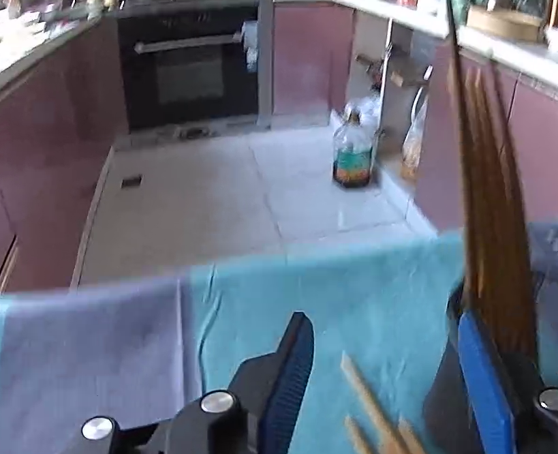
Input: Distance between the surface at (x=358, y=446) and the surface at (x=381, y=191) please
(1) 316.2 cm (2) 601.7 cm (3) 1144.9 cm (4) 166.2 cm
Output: (4) 166.2 cm
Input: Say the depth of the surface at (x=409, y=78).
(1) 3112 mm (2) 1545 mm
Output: (2) 1545 mm
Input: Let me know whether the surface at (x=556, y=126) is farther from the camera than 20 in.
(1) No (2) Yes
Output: (2) Yes
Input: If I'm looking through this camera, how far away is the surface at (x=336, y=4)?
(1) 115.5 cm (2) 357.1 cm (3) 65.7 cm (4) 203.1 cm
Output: (4) 203.1 cm
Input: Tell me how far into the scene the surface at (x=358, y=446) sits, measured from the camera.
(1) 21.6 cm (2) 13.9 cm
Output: (1) 21.6 cm
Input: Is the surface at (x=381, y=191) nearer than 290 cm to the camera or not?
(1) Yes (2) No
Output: (1) Yes
